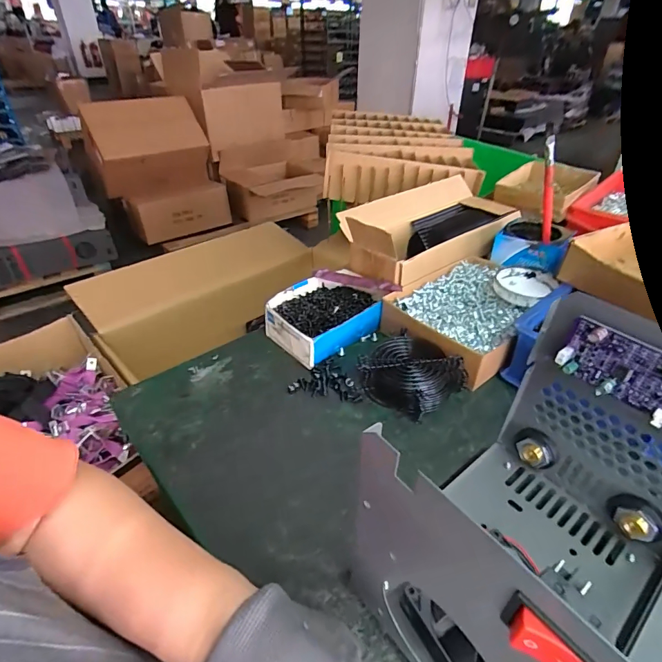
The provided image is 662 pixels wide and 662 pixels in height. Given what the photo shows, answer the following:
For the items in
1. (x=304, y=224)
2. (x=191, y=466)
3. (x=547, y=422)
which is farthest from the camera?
(x=304, y=224)

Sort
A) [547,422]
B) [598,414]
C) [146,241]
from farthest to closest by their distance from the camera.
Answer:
[146,241] > [547,422] > [598,414]

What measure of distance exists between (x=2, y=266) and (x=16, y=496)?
1971mm

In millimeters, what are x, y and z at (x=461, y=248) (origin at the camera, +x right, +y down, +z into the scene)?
(201, -127, 631)

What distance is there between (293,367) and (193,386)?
123mm

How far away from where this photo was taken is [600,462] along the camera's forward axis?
13.28 inches

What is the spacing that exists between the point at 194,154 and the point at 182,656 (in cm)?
229.9

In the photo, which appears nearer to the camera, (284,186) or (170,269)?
(170,269)

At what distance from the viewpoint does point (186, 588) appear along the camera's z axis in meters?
0.26

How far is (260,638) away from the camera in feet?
0.75

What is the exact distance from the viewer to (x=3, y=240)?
172.7cm

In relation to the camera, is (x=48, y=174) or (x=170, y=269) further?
(x=48, y=174)

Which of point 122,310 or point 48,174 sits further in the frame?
point 48,174

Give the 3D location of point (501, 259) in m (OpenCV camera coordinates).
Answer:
(0.260, -0.109, 0.627)

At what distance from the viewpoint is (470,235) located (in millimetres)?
635

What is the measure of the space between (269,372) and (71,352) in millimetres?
489

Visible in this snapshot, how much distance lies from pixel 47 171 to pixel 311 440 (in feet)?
7.42

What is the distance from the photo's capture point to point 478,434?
1.451ft

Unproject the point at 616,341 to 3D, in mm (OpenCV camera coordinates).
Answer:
(194, 7, 279)

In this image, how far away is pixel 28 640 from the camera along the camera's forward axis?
0.642 feet

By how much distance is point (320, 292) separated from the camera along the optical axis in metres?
0.62

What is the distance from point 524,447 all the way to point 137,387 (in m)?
0.43

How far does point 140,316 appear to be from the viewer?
0.86 meters
